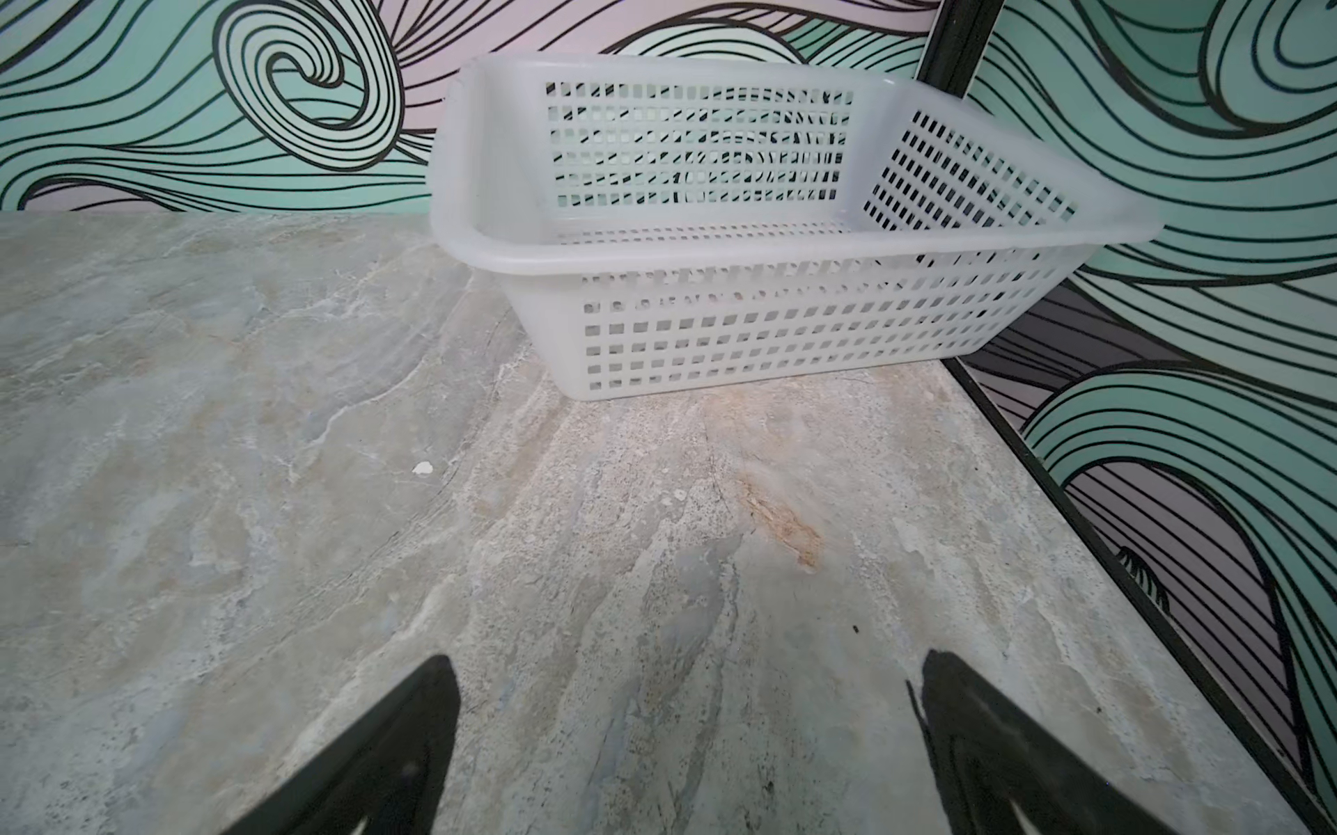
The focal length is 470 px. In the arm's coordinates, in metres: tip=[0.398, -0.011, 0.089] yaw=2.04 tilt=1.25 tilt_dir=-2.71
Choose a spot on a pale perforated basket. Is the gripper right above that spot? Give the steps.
Pale perforated basket: at (721, 221)
Where the gripper would land: (653, 770)
Gap right in the image ≈ 0.045 m
Gap up in the image ≈ 0.370 m
Image right, in the arm's axes = (cos(yaw), sin(yaw)) = (cos(2.04), sin(2.04)) = (-0.452, 0.892)
Image up, in the arm's axes = (-sin(yaw), cos(yaw)) = (-0.892, -0.452)
Move = gap right * image right + gap up * image up = 0.045 * (-0.452, 0.892) + 0.370 * (-0.892, -0.452) = (-0.350, -0.127) m
Target = tip + move = (0.398, -0.011) + (-0.350, -0.127) = (0.048, -0.138) m
Length of the move = sqrt((-0.350)^2 + (-0.127)^2) = 0.372 m
Lined up (within 0.02 m)? 0.372 >= 0.02, so no
